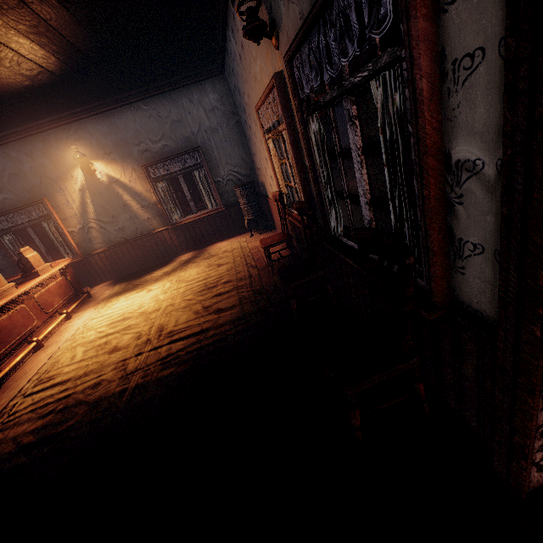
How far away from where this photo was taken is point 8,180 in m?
6.43

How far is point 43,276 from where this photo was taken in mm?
5422

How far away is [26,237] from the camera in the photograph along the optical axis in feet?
27.2

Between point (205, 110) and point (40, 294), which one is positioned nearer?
point (40, 294)

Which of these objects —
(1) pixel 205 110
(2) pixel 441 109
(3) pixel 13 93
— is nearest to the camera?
(2) pixel 441 109

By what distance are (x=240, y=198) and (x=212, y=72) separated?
294 centimetres

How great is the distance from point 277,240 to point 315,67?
8.92 ft

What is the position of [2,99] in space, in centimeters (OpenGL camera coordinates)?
(-459, 294, -464)

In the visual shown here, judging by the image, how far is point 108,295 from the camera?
629 centimetres

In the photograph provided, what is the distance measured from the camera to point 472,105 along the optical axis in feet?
3.05

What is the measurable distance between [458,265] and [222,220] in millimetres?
6856

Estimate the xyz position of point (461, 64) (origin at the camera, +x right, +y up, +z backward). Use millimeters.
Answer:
(639, 700, -916)

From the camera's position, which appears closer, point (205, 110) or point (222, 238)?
point (205, 110)

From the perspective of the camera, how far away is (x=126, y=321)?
453 cm

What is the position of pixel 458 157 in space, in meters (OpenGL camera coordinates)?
(0.73, 0.44, -1.05)

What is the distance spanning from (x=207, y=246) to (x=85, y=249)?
10.5 ft

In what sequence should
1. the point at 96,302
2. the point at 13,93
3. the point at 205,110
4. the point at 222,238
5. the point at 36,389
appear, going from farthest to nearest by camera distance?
the point at 222,238 > the point at 205,110 > the point at 96,302 > the point at 13,93 > the point at 36,389

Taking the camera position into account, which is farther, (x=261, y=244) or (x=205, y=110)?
(x=205, y=110)

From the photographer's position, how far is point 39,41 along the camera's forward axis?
3531mm

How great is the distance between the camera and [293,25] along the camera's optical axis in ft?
6.66

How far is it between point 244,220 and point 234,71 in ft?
11.4

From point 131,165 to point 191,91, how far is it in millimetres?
2301

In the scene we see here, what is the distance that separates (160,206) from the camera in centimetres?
714
